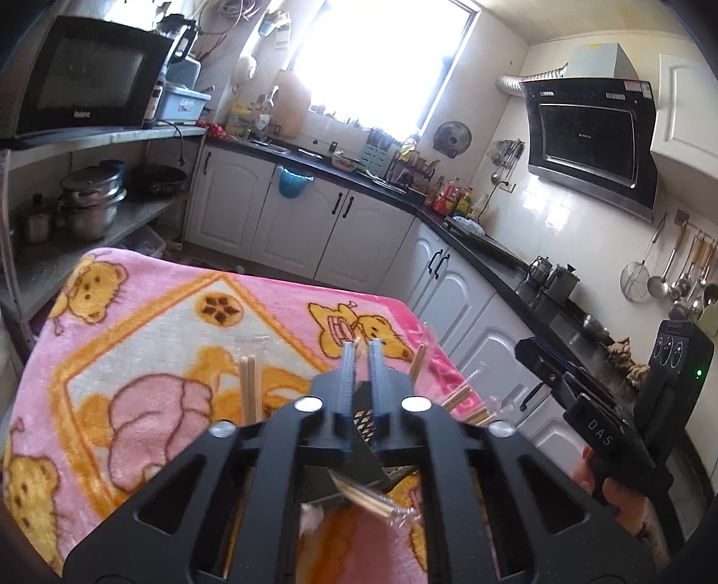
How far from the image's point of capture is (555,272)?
97.6 cm

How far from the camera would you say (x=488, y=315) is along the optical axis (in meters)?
0.842

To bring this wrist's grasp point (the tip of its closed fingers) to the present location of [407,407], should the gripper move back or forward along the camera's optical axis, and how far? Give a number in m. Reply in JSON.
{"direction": "back", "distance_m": 0.056}

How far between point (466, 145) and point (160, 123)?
197.9cm

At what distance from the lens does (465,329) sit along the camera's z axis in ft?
3.053

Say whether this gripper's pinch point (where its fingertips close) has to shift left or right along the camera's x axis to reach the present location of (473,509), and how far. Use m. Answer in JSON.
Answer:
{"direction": "right", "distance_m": 0.023}

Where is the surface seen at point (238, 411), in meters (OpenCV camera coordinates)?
(-0.152, 0.157, 0.300)

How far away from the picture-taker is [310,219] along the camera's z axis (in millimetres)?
1452

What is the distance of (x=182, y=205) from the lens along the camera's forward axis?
124.8 centimetres

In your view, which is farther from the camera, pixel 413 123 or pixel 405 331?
pixel 413 123

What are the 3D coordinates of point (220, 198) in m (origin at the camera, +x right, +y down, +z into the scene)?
(-0.746, -0.476, 1.313)

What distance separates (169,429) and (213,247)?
143.7 centimetres

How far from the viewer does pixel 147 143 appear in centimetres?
101.8

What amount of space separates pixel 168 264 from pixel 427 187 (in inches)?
69.96

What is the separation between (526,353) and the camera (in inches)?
6.69

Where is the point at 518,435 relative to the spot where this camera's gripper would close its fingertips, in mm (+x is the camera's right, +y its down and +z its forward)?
(44, 6, -72)

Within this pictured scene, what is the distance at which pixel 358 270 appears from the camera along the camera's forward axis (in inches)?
65.47

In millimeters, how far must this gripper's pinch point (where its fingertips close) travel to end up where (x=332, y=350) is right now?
362

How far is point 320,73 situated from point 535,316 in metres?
2.008

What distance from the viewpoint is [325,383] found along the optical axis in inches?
3.64

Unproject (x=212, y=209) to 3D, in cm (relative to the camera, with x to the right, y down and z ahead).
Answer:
(-80.4, -42.7, 133.8)

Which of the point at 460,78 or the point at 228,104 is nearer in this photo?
the point at 228,104

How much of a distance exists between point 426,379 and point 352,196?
1140mm

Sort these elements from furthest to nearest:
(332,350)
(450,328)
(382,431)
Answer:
(450,328), (332,350), (382,431)

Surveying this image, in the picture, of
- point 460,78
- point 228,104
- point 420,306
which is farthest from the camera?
point 460,78

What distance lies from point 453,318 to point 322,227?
0.860 metres
